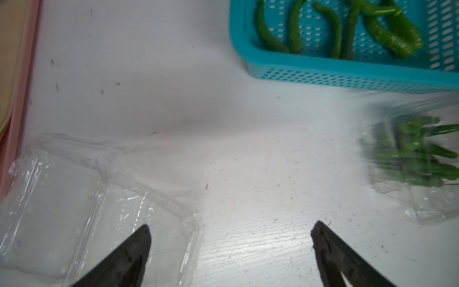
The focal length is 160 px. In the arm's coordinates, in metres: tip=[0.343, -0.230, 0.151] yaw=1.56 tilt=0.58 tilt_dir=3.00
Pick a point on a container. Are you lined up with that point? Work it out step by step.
Container: at (72, 208)
Where the gripper would land: (220, 189)
Offset right in the picture ≈ -0.200 m
Offset up in the picture ≈ -0.021 m
Picture right, in the arm's axes = (cos(yaw), sin(yaw)) = (cos(1.56), sin(1.56)) = (0.011, 1.000)
Picture up, in the arm's axes = (-sin(yaw), cos(yaw)) = (-1.000, 0.011)
Move = offset right · picture right + offset up · picture up = -0.200 · (0.011, 1.000) + (-0.021) · (-1.000, 0.011) = (0.019, -0.200) m
Target = tip + move = (0.343, -0.230) + (0.019, -0.200) = (0.362, -0.430) m
Length of the move = √(0.019² + (-0.200)²) = 0.201 m
Lined up (within 0.02 m)? 0.201 ≥ 0.02, so no
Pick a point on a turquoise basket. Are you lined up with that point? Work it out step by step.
Turquoise basket: at (367, 71)
Where the gripper would land: (220, 189)
Offset right in the picture ≈ 0.131 m
Offset up in the picture ≈ 0.115 m
Picture right, in the arm's axes = (cos(yaw), sin(yaw)) = (cos(1.56), sin(1.56)) = (0.011, 1.000)
Picture up, in the arm's axes = (-sin(yaw), cos(yaw)) = (-1.000, 0.011)
Move = offset right · picture right + offset up · picture up = 0.131 · (0.011, 1.000) + 0.115 · (-1.000, 0.011) = (-0.114, 0.132) m
Target = tip + move = (0.343, -0.230) + (-0.114, 0.132) = (0.229, -0.098) m
Length of the move = √((-0.114)² + 0.132²) = 0.174 m
Lined up (within 0.02 m)? 0.174 ≥ 0.02, so no
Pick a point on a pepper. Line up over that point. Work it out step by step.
Pepper: at (271, 43)
Where the gripper would land: (220, 189)
Offset right in the picture ≈ 0.072 m
Offset up in the picture ≈ 0.197 m
Picture right, in the arm's axes = (cos(yaw), sin(yaw)) = (cos(1.56), sin(1.56)) = (0.011, 1.000)
Picture up, in the arm's axes = (-sin(yaw), cos(yaw)) = (-1.000, 0.011)
Move = offset right · picture right + offset up · picture up = 0.072 · (0.011, 1.000) + 0.197 · (-1.000, 0.011) = (-0.196, 0.074) m
Target = tip + move = (0.343, -0.230) + (-0.196, 0.074) = (0.147, -0.156) m
Length of the move = √((-0.196)² + 0.074²) = 0.210 m
Lined up to begin with (within 0.02 m)? 0.210 ≥ 0.02, so no
